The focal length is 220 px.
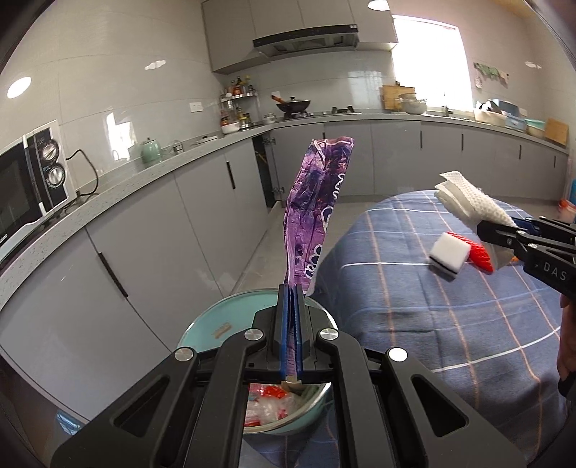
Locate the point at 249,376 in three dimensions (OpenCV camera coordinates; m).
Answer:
(-0.013, 0.048, 0.065)

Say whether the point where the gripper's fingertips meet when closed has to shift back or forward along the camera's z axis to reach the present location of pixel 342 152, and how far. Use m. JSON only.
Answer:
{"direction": "forward", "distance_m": 0.049}

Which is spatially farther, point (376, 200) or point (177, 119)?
point (376, 200)

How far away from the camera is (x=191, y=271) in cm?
79.7

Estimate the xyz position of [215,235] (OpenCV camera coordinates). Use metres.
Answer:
(-0.331, -0.005, 0.974)

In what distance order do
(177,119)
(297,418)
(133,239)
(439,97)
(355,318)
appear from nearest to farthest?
(297,418), (355,318), (133,239), (177,119), (439,97)

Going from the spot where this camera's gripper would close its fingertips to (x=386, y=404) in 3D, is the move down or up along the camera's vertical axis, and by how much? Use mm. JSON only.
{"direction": "down", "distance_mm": 20}

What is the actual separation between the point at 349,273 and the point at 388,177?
1.677 m

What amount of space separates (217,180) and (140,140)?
2.218 ft

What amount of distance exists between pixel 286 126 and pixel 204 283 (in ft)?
4.522

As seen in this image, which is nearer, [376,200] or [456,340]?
[456,340]

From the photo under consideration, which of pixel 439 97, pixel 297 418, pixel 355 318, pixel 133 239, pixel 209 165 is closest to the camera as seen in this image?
pixel 297 418

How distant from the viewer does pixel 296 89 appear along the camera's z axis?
6.267ft

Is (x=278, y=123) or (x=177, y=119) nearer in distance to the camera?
(x=177, y=119)

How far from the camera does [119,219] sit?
0.476 m

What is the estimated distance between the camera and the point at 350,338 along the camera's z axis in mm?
75

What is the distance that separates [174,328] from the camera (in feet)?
2.186

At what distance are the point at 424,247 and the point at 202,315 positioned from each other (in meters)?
0.387

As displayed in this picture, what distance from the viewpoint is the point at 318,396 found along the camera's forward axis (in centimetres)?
18.1

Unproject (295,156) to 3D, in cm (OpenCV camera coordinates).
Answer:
(6.1, -67.2, 177.9)

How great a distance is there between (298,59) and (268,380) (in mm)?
2498

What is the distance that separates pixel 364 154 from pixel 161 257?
63.89 inches

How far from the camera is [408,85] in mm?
1620

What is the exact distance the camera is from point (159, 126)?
1.189 m

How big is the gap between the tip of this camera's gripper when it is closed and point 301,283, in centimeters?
1.5

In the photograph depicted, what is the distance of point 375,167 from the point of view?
1.688 m

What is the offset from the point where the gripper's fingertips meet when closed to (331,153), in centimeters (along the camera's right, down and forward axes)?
(3.8, -10.9, 5.4)
